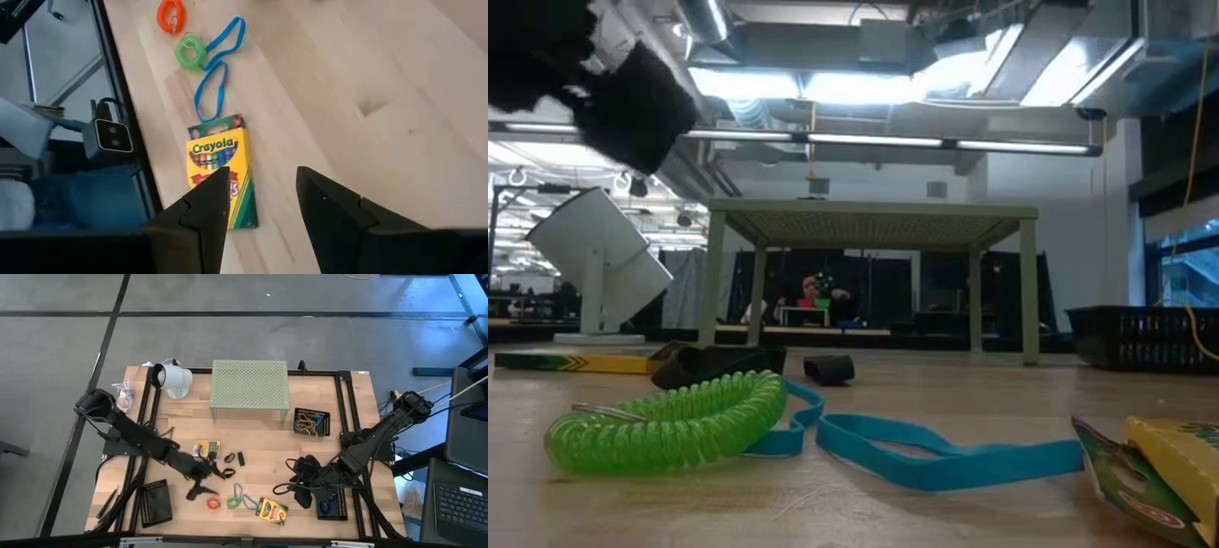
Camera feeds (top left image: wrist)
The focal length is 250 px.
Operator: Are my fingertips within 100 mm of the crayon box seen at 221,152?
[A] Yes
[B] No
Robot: [B]
